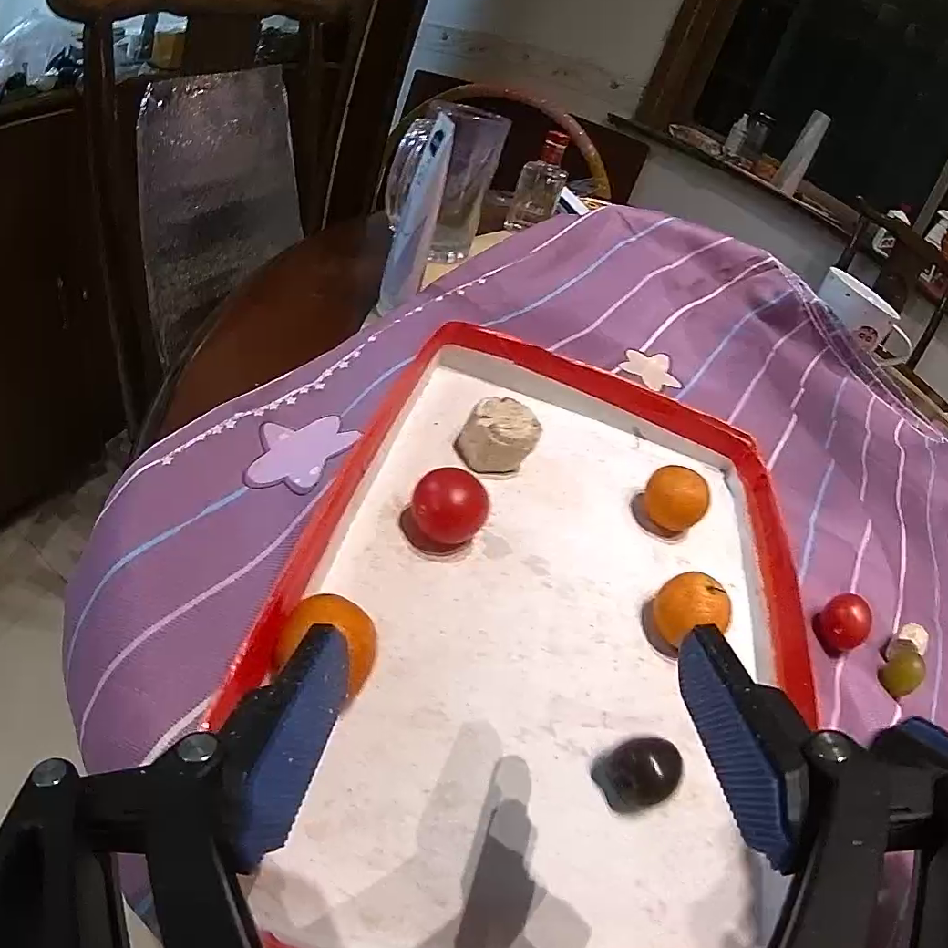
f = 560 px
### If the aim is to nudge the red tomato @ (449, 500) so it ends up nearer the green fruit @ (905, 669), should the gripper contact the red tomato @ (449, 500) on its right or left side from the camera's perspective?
Left.

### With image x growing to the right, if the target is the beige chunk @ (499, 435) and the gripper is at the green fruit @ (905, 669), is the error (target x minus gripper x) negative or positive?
Negative.

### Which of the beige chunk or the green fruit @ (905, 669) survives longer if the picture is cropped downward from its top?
The green fruit.

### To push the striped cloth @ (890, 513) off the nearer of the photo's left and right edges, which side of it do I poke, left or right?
Left.

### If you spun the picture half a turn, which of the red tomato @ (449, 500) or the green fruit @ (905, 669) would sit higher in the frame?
The green fruit.

